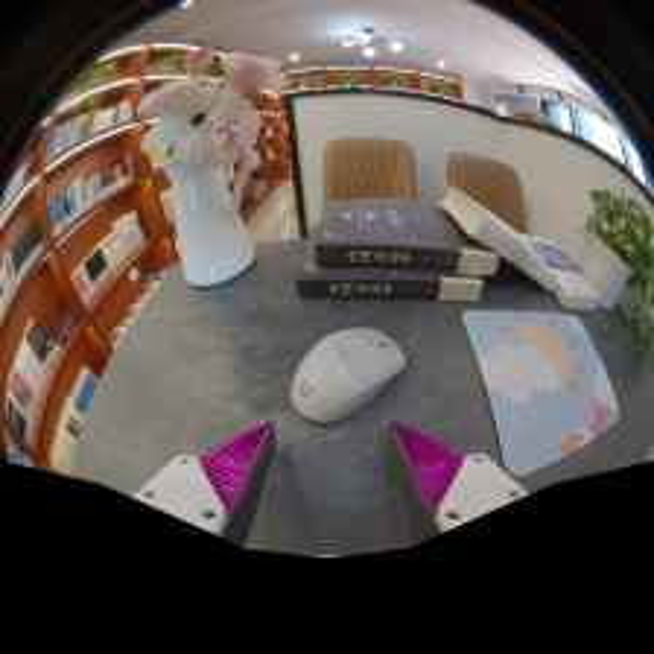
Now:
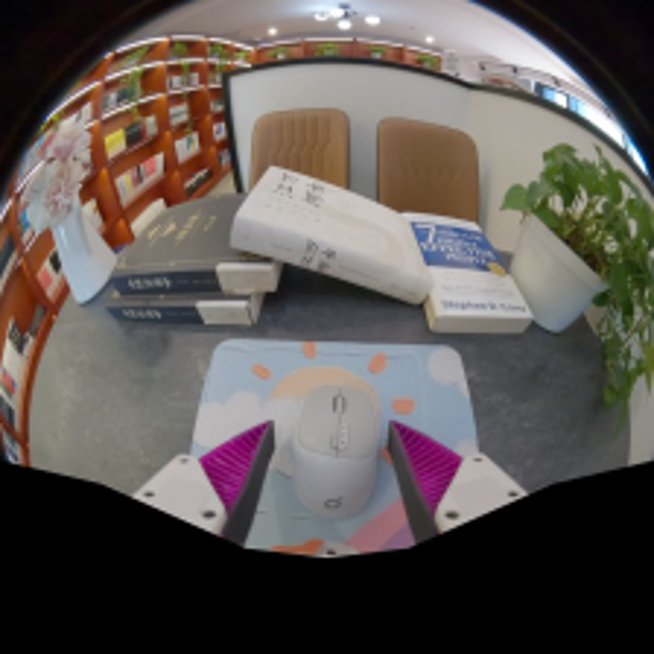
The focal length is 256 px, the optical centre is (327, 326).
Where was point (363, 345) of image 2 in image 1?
[542, 314]
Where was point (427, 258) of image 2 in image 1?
[547, 263]
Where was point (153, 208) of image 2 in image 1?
hidden
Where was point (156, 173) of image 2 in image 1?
hidden
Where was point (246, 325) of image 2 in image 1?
[474, 301]
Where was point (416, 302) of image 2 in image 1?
[551, 289]
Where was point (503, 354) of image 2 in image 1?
[593, 321]
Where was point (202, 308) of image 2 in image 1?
[445, 283]
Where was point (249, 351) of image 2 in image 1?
[488, 318]
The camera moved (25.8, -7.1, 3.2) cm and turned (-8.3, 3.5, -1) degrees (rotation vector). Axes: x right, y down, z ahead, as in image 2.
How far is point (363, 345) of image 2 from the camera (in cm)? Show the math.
In image 1: (542, 314)
Lens distortion: too large to triangulate
Estimated depth ≈ 24.8 cm
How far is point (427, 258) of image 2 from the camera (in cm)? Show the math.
In image 1: (547, 263)
Lens distortion: too large to triangulate
Estimated depth ≈ 29.0 cm
